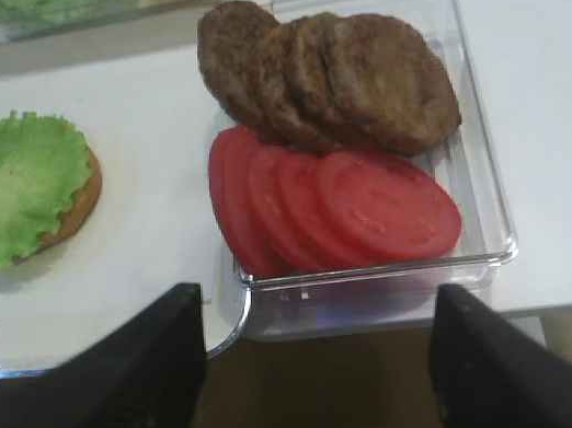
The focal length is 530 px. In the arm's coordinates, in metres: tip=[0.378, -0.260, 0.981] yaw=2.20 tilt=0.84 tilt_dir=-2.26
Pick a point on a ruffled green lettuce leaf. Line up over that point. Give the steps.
Ruffled green lettuce leaf: pixel (15, 186)
Going straight down, the gripper lands at: (402, 395)
Error right in the picture ≈ -0.234 m
Error up in the picture ≈ 0.129 m
Picture right, in the arm's axes = (cos(yaw), sin(yaw)) = (cos(2.20), sin(2.20)) = (-0.589, 0.808)
Picture up, in the arm's axes = (-sin(yaw), cos(yaw)) = (-0.808, -0.589)
Move = error right × picture right + error up × picture up = -0.234 × (-0.589, 0.808) + 0.129 × (-0.808, -0.589) = (0.034, -0.265) m
Goal = tip + move = (0.378, -0.260) + (0.034, -0.265) = (0.412, -0.525) m
Length of the move = √(0.034² + (-0.265)²) = 0.267 m
Lined up already (within 0.02 m)? 0.267 ≥ 0.02, so no
